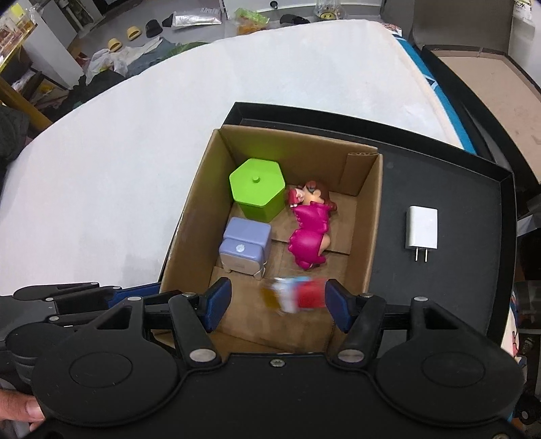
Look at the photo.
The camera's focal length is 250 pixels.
[request] The surface at (244, 233) is how far from the camera? Report lengths in m. Just the number.
[reply] 0.245
[request] Depth to the surface at (315, 169), please. Report lengths in m. Just the number.
[reply] 0.248
[request] i need the depth for the surface at (109, 153)
Report lengths in m. Just the number.
[reply] 0.363
[request] Give me the depth of the surface at (184, 393). Report lengths in m. Just the number.
[reply] 0.042
[request] 0.1m: is the surface at (256, 195) farther than that from the camera? Answer yes or no.
[reply] yes
